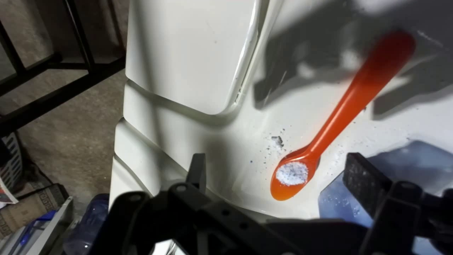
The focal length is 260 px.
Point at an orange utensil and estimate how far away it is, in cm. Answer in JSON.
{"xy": [390, 54], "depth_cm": 15.7}
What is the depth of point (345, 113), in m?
0.182
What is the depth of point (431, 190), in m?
0.233
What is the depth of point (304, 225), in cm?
9.4
